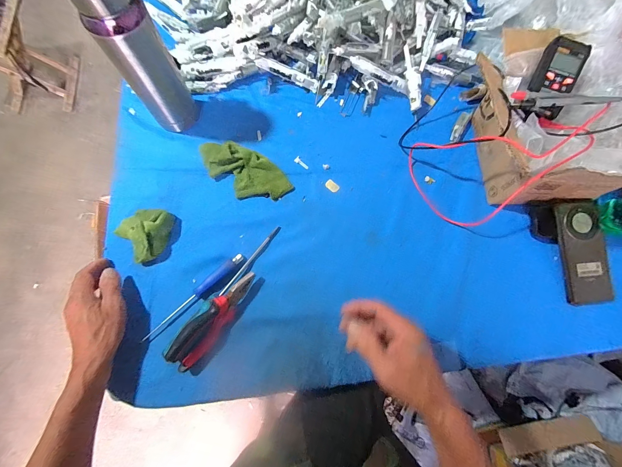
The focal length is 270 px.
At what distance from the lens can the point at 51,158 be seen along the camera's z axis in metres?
1.208

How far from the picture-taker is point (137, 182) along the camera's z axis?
499mm

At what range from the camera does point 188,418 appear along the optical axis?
3.066 ft

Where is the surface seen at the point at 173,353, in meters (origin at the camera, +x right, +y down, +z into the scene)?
(-0.187, 0.163, 0.370)

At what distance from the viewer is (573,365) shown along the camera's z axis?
2.578 ft

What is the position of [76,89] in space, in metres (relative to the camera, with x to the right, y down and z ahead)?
(-1.145, -0.700, 1.339)

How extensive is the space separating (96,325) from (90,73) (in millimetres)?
1559

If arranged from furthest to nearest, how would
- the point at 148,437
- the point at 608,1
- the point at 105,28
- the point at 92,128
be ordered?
the point at 92,128
the point at 148,437
the point at 608,1
the point at 105,28

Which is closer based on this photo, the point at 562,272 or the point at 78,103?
the point at 562,272

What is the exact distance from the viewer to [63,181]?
46.47 inches

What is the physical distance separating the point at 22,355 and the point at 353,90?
145.2 centimetres

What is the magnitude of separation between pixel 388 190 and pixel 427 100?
8.78 inches

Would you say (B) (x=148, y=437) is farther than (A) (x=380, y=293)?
Yes

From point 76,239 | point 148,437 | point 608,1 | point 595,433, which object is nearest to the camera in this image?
point 608,1

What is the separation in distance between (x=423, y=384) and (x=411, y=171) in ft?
1.173

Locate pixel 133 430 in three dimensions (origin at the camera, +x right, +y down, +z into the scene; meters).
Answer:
(-0.597, 0.660, 0.917)

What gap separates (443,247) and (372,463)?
374 mm

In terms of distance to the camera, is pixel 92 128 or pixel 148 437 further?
pixel 92 128

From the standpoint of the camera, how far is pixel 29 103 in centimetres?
129.2

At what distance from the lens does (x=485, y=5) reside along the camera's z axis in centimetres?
53.2

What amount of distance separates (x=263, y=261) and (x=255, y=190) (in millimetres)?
128

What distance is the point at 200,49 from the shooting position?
540mm

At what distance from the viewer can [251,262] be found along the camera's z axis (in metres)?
0.448
